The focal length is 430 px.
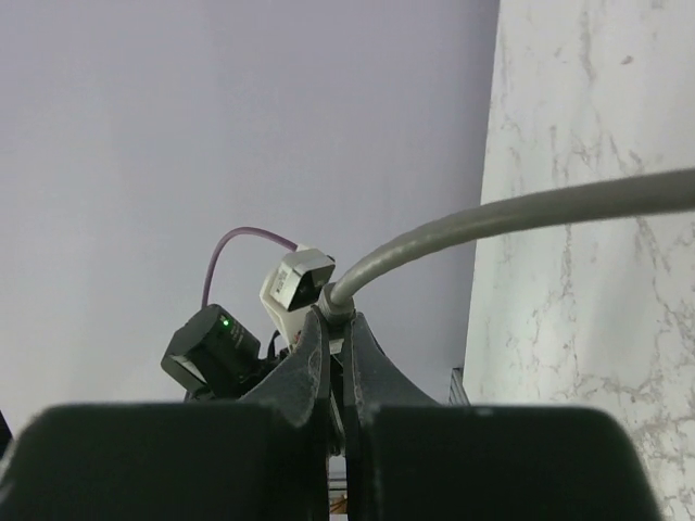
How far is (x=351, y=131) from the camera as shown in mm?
655

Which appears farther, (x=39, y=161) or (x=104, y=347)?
(x=104, y=347)

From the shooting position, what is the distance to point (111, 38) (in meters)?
0.593

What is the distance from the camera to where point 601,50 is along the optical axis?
340 millimetres

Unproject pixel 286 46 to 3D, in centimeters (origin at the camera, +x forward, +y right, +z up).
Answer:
(60.3, -8.5, 30.8)

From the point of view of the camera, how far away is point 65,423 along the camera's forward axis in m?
0.034

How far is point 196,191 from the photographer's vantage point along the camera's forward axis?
0.690m

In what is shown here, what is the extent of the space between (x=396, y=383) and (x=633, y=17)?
14.03 inches

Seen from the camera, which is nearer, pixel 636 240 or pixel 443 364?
pixel 636 240

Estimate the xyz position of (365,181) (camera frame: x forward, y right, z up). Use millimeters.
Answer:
(688, 32, 129)

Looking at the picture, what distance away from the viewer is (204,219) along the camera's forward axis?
71.0 cm

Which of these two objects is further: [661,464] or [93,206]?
[93,206]

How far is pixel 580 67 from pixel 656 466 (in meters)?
0.323

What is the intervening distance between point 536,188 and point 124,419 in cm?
49.3

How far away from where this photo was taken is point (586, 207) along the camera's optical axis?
0.067 meters

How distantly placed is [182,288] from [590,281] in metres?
0.645

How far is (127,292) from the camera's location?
0.766 m
